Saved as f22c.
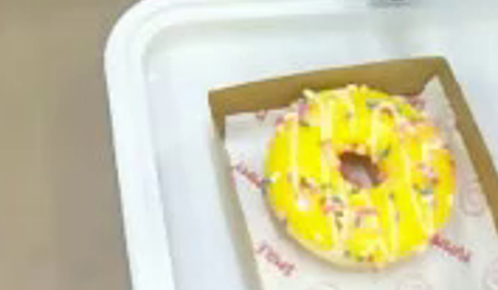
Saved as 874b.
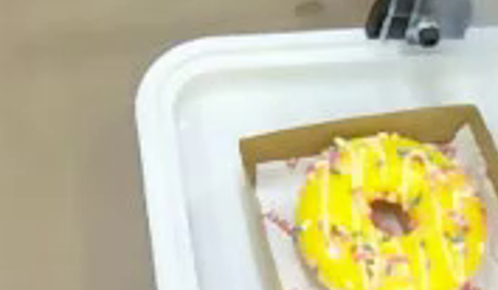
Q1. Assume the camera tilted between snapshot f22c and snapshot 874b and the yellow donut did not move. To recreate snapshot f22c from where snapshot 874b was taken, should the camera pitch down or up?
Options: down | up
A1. down

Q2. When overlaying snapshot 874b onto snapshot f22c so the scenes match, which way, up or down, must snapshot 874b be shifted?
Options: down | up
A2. up

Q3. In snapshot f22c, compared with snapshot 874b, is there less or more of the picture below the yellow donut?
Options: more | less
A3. more

